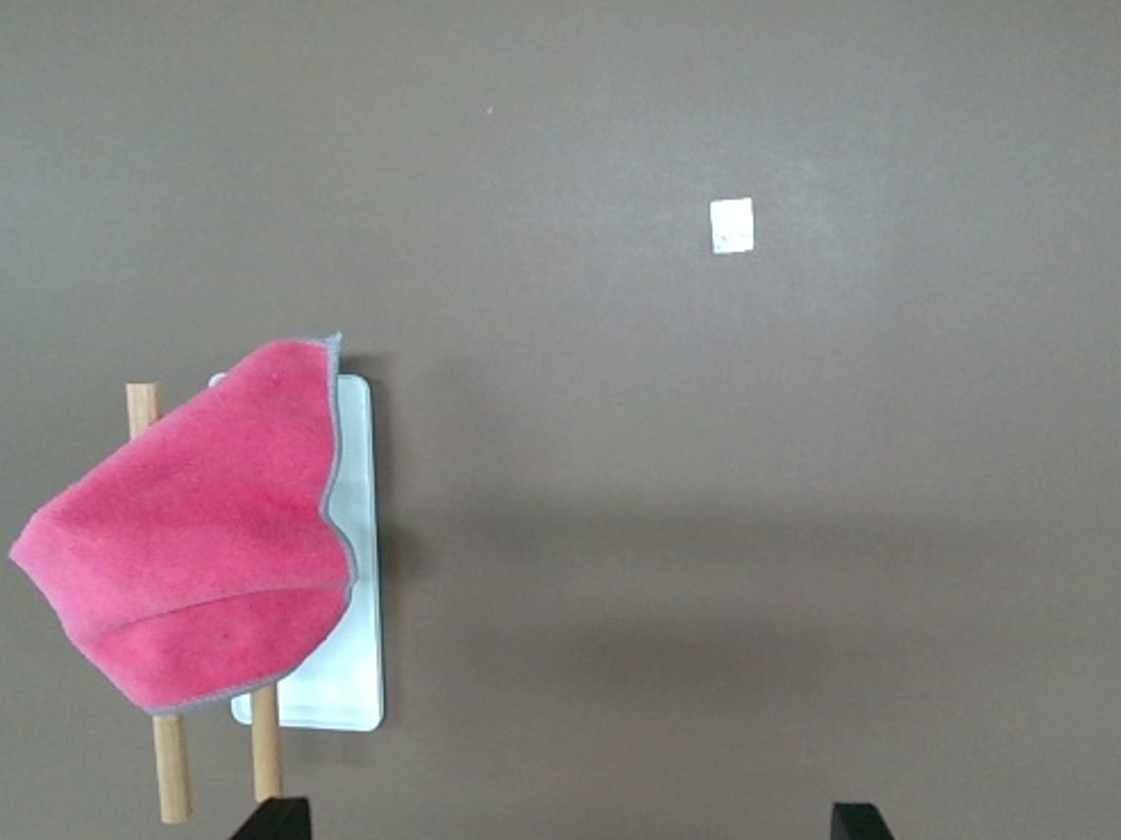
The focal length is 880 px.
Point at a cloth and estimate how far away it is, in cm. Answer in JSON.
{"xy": [194, 561], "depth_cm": 43.8}
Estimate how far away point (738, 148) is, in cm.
51.8
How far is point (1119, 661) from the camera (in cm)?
54.4
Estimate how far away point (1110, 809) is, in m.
0.560
